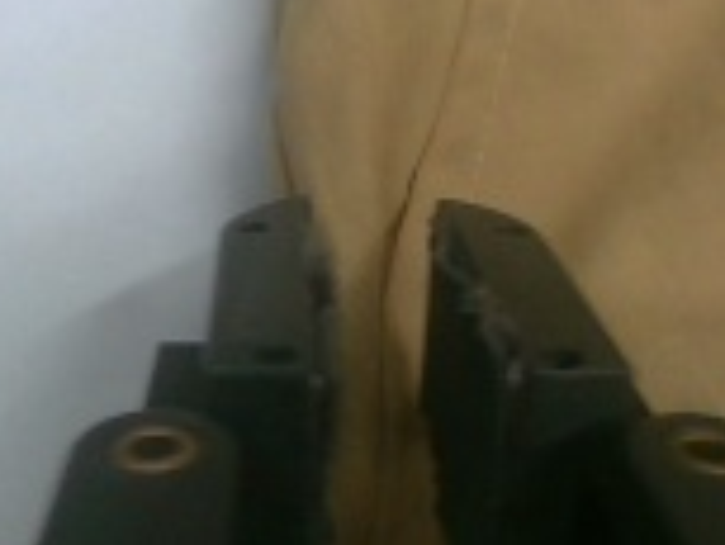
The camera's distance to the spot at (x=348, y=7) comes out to 10.4 centimetres.
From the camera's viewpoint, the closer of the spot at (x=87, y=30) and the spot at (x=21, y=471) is the spot at (x=21, y=471).
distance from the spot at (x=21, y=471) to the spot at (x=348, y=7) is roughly 6.1 centimetres
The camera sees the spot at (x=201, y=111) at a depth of 13.1 centimetres.
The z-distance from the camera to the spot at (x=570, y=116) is 11.2 centimetres.
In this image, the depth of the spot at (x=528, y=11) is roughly 11.9 centimetres.
